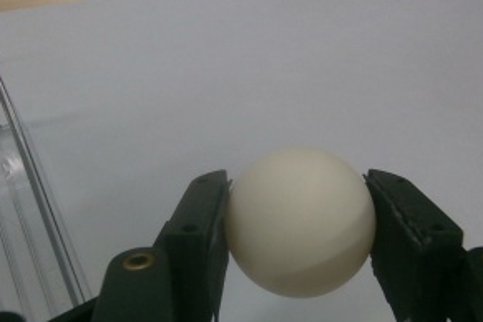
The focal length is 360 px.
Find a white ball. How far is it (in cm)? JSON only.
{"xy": [287, 241], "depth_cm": 7.5}
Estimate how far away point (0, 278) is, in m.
0.176
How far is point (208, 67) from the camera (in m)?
0.285
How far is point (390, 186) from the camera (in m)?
0.087
